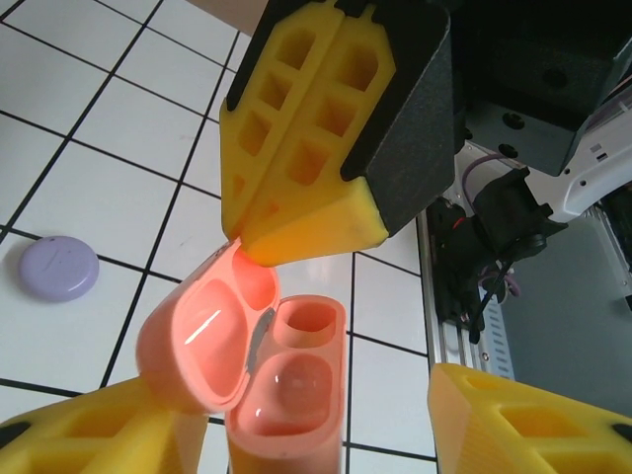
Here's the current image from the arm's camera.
Operator: Estimate the distance from the camera to the spot at [235, 351].
Robot: 8.1 centimeters.
Operator: Which has the larger depth value, the spot at [568, 99] or the spot at [144, 357]?
Robot: The spot at [568, 99].
Operator: Compute the depth of the spot at [434, 128] in camera coordinates.
Robot: 9.5 centimeters.
Operator: Depth to the spot at [287, 373], please.
Robot: 8.4 centimeters.
